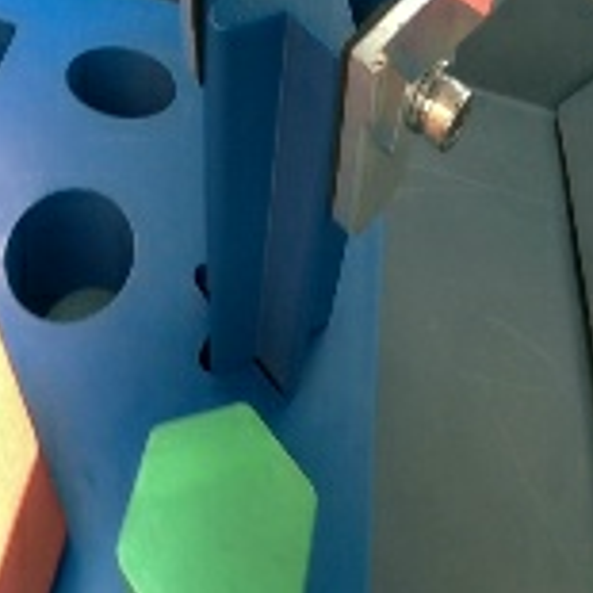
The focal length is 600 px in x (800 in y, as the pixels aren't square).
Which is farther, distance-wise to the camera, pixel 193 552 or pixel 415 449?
pixel 415 449

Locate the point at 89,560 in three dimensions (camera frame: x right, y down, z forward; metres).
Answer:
(-0.056, 0.053, 0.162)

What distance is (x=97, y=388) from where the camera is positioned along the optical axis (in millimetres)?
183

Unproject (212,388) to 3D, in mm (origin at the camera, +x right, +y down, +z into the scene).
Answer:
(-27, 21, 189)

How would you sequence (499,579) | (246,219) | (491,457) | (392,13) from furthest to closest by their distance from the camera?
(491,457) > (499,579) > (246,219) > (392,13)

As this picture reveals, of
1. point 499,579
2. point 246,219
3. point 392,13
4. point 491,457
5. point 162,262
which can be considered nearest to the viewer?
point 392,13

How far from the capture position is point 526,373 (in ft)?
0.893

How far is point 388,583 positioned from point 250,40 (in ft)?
0.539

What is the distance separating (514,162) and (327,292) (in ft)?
0.614

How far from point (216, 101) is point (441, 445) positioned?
0.547 feet

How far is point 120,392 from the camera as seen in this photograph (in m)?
0.183

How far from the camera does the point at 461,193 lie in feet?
1.020

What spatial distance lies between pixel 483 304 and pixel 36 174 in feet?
0.655

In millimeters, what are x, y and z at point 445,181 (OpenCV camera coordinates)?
(77, -45, 313)

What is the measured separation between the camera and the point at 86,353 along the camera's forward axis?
0.612 feet

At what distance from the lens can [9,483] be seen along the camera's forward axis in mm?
118

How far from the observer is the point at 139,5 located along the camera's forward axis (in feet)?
0.849

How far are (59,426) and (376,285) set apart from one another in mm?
112

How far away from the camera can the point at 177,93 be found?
0.788 feet

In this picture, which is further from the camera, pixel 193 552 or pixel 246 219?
pixel 246 219

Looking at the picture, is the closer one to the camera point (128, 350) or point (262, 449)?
point (262, 449)

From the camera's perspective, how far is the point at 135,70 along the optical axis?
253 millimetres

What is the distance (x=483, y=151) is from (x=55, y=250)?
0.736 ft
